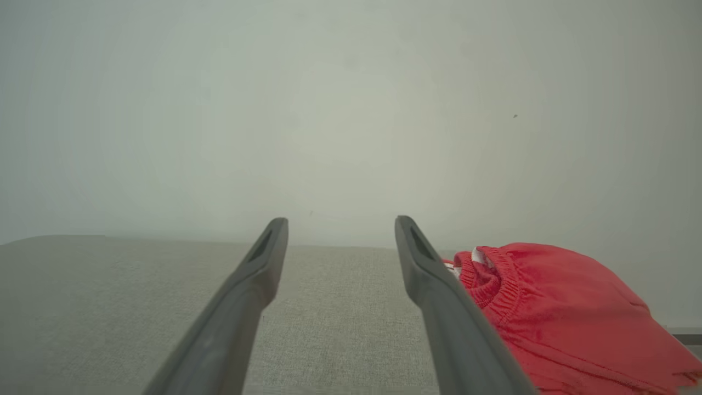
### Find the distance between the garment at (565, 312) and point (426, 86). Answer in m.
0.410 meters

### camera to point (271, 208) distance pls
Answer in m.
0.591 meters

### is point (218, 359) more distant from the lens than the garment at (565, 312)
nope

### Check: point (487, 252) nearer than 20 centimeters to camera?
nope

